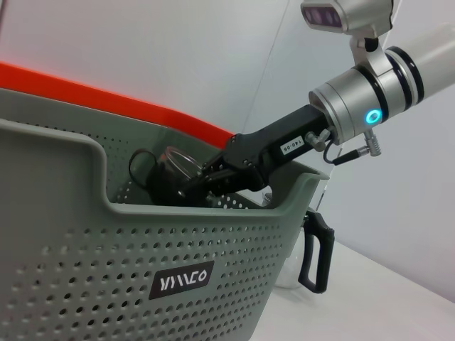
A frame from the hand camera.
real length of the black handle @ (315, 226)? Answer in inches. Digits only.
4.2
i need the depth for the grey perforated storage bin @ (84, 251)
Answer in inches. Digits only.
9.7
